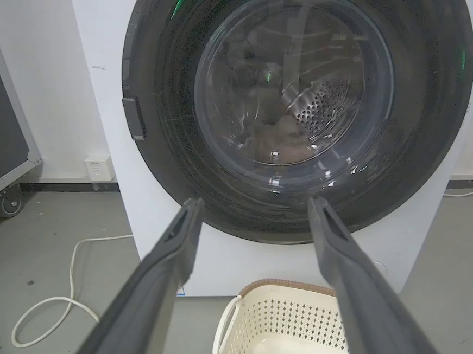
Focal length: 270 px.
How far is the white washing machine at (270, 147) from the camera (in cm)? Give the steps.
Real span ~ 59.7 cm
Endpoints: (109, 147), (460, 147)
Span in pixels = 460 - 109 = 351 px
Depth = focal length * real span / span in pixels = 270 * 59.7 / 351 = 45.9 cm
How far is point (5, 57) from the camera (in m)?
0.855
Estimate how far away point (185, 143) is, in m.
0.429
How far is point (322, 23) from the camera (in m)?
0.377
